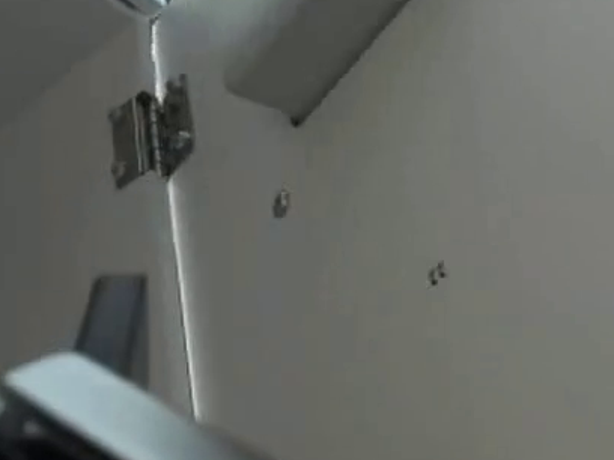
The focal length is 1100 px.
[request] Estimate the distance from the camera to the point at (160,74).
[reply] 46.9 cm
[request] Checking: how far is the point at (103,245) from my camera right now?
[reply] 44.2 cm
[request] In the actual world, the point at (112,236) is how far from the point at (66,158)?
[reply] 6.4 cm
[request] At what distance from the camera does the point at (112,236) appear?
[reply] 44.1 cm
[request] Measure the point at (48,137) to the point at (160,74), straight line.
[reply] 7.0 cm
